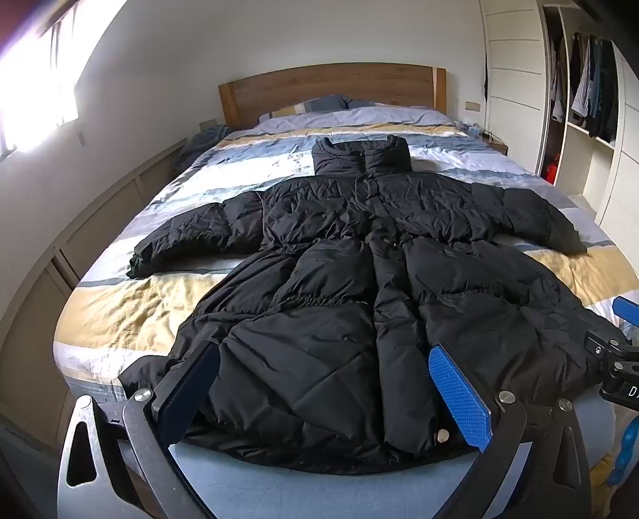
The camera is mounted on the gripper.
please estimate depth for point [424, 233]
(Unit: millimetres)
395 millimetres.

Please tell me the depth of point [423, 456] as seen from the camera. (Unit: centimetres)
14 centimetres.

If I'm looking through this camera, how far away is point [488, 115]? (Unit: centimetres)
157 centimetres.

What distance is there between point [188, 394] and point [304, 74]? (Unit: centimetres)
210 centimetres.

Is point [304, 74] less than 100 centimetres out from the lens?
No.

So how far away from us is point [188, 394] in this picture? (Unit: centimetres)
7 centimetres.

